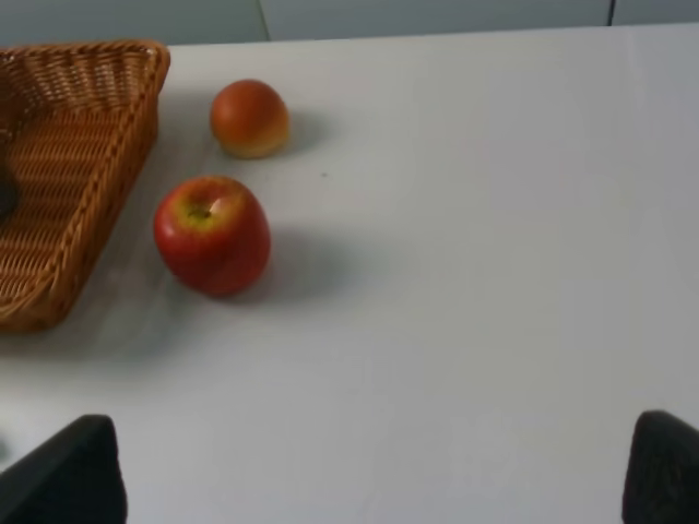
Q: If this photo were flipped upside down, would the apple appear above the small fruit at pixel column 249, row 119? Return JSON.
A: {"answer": "yes"}
Q: When adding a border on one side to centre the apple, which side is left without a border, right or left? Return JSON.
A: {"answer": "right"}
Q: Which way should the apple slide to get farther from the centre of the photo, right or left? Return JSON.
A: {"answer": "left"}
